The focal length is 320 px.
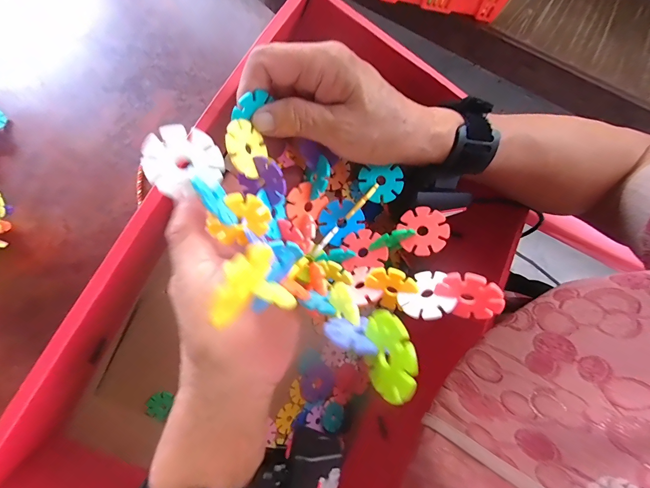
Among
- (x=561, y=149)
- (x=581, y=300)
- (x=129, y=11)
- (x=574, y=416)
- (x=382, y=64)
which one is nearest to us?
(x=574, y=416)

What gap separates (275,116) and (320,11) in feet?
0.40

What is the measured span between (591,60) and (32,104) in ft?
3.55

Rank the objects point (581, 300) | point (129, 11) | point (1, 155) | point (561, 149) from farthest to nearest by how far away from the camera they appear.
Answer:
point (129, 11) > point (1, 155) > point (561, 149) > point (581, 300)

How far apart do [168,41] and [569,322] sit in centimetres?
60.8

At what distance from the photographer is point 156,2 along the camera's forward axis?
51.0 cm

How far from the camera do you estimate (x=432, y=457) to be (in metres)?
0.20

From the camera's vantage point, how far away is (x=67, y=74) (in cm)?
48.2

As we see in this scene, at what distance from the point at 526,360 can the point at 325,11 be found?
11.51 inches

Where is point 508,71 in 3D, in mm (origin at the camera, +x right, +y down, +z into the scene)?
(423, -398, 728)

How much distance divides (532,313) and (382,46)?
23.4 centimetres

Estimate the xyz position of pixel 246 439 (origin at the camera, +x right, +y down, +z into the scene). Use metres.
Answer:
(-0.040, 0.100, 0.164)

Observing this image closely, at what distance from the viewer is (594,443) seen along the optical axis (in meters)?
0.17

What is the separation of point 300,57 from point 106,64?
47.5cm

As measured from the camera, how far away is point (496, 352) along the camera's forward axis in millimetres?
224

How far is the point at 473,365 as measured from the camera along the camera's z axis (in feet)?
0.75

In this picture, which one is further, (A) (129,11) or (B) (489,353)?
(A) (129,11)

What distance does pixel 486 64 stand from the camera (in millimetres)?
750

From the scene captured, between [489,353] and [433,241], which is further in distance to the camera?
[489,353]

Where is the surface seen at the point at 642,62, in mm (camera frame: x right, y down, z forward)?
(721, -412, 717)

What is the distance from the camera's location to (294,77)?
178 mm

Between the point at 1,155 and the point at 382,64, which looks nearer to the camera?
the point at 382,64

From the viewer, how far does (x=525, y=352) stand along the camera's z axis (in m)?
0.22
